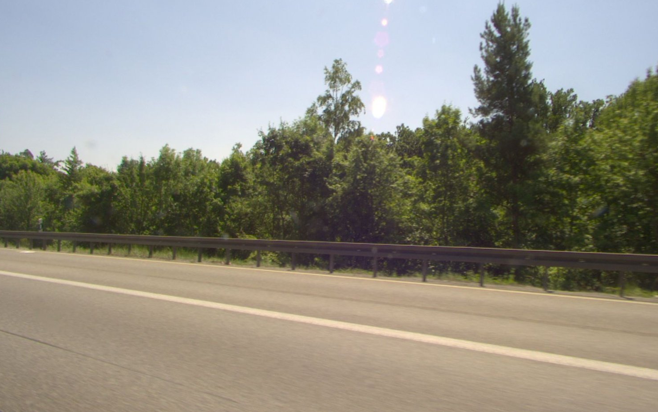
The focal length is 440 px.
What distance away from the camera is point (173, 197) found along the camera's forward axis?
26.9 meters

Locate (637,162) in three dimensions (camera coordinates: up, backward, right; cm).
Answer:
(133, -1330, 989)

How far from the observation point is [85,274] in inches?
434

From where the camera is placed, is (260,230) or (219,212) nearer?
(260,230)

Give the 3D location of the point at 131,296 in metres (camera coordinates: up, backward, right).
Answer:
(-1.54, -8.03, -3.50)

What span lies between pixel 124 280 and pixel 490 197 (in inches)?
542

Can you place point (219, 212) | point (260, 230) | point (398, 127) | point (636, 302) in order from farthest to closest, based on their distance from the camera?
point (398, 127) → point (219, 212) → point (260, 230) → point (636, 302)

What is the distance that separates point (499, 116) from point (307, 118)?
9.85m

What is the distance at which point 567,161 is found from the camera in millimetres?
15445

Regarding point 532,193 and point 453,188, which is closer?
point 532,193

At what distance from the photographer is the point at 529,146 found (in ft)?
53.2

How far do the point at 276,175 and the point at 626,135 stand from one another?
14.7m

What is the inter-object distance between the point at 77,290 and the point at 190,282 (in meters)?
2.07

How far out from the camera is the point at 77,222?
2651 cm

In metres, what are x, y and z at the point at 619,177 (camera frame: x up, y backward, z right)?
(0.93, -13.77, 9.60)

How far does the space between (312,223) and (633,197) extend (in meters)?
14.5

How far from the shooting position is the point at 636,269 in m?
7.34

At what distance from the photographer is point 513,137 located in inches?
629

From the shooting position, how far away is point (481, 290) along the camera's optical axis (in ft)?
27.0

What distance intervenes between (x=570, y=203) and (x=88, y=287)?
15.9 meters

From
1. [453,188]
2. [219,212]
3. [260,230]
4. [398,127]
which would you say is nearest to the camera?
[453,188]

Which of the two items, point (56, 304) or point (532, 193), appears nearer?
point (56, 304)

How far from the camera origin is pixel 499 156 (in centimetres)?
1800
